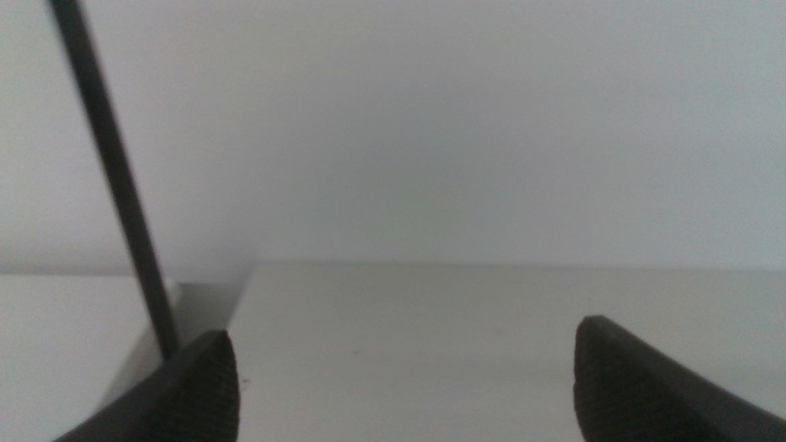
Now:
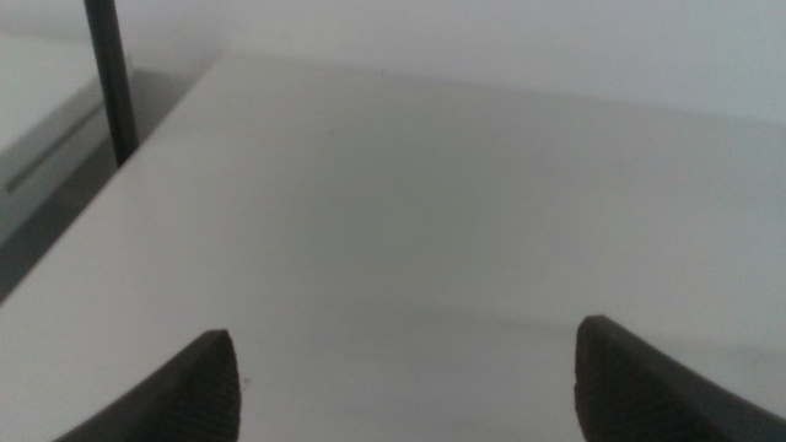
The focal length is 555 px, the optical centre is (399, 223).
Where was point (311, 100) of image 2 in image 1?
[336, 310]
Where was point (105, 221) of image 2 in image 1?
out of view
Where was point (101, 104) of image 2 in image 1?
[158, 343]
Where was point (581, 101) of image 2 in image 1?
[578, 269]
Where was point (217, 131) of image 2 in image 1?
[259, 367]
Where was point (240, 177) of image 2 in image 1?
[281, 421]
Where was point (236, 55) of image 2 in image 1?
[268, 265]
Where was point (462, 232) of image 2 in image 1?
out of view
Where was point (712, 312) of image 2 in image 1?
out of view
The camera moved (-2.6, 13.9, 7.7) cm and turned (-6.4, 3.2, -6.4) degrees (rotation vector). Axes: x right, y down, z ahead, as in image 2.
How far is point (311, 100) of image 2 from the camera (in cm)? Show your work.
In image 1: (336, 310)
Lens distortion: small
With the camera's turn undone = (336, 310) rotated by (6.4, -3.2, 6.4) degrees = (299, 239)
Parallax in y = 239 - 100 = 139 px
Pixels from centre = 239 - 223 = 16 px
Depth = (focal length * move down - pixels from centre * move ahead) / parallax = (555 * 13.9 - 16 * 7.7) / 139 = (7714.5 - 123.2) / 139 = 7591.3 / 139 = 54.6 cm
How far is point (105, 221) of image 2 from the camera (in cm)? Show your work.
In image 1: out of view, so can't triangulate
Depth ≈ 35.9 cm
